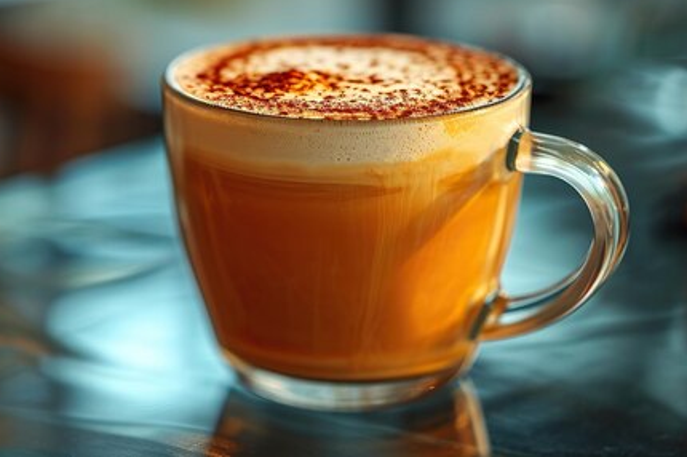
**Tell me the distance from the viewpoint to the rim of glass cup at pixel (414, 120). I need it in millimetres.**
About 472 millimetres

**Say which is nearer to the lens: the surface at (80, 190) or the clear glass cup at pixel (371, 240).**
The clear glass cup at pixel (371, 240)

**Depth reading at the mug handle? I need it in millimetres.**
About 487 millimetres

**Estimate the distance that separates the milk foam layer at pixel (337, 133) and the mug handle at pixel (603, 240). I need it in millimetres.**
About 73 millimetres

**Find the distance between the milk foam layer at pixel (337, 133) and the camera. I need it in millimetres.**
About 471 millimetres

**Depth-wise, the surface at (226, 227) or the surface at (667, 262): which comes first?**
The surface at (226, 227)

